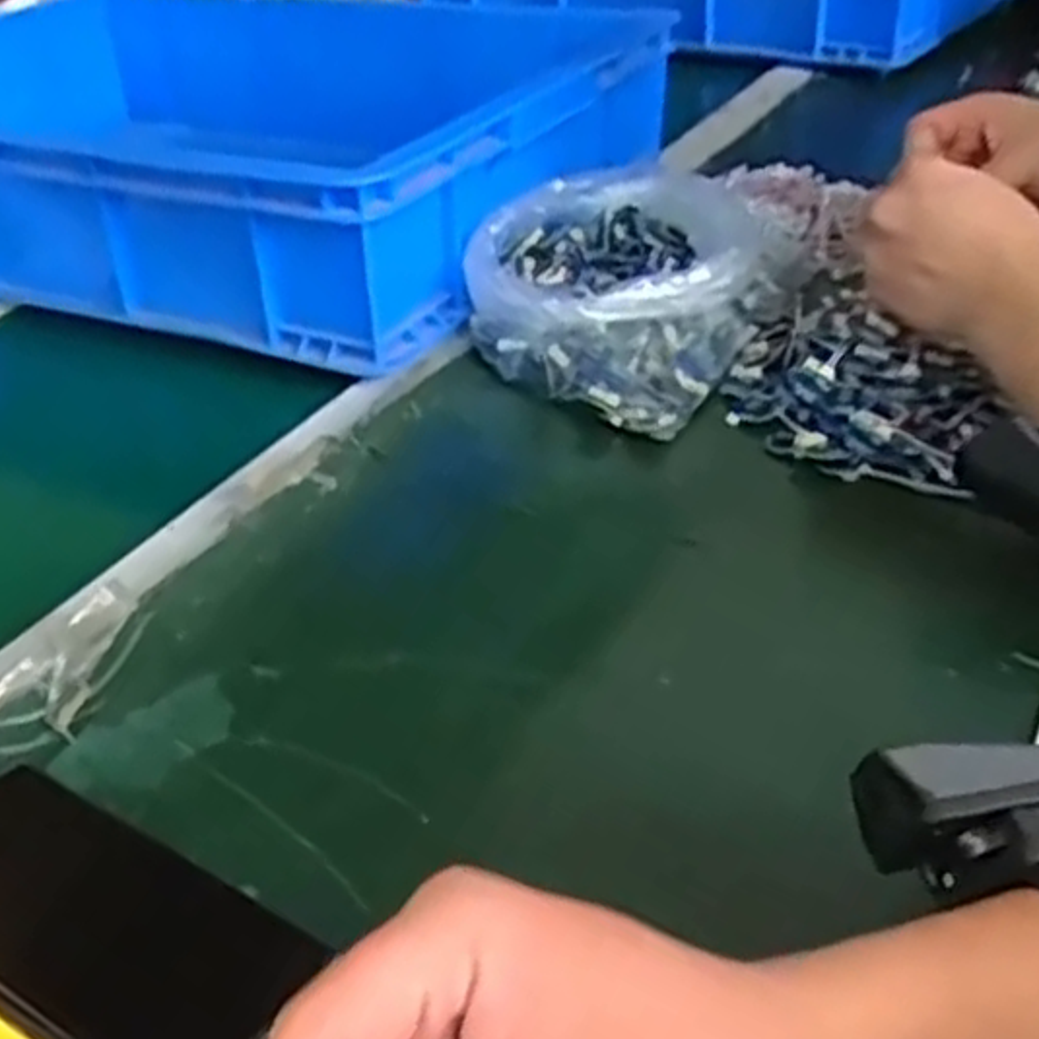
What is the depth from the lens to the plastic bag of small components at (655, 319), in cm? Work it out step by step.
Opposite edges: (723, 179), (544, 397)
True size across the view ≈ 17.4 cm
Size in the image = √((723 - 544)² + (397 - 179)²) = 282 px
Focal length ≈ 1230 px
Depth = focal length · true size / size in the image = 1230 · 17.4 / 282 = 75.9 cm
